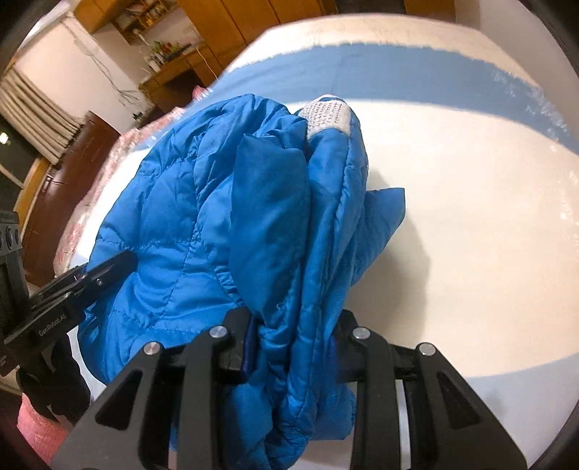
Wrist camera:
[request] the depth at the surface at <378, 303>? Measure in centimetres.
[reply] 17.6 cm.
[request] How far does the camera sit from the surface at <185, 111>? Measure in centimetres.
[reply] 46.0 cm.
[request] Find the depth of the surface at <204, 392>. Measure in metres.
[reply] 0.047 m.
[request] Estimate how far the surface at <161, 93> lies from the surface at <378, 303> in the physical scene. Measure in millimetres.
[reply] 2811 mm.
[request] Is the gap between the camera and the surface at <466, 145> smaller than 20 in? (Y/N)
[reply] Y.
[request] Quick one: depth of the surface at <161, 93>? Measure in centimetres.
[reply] 182.5 cm.
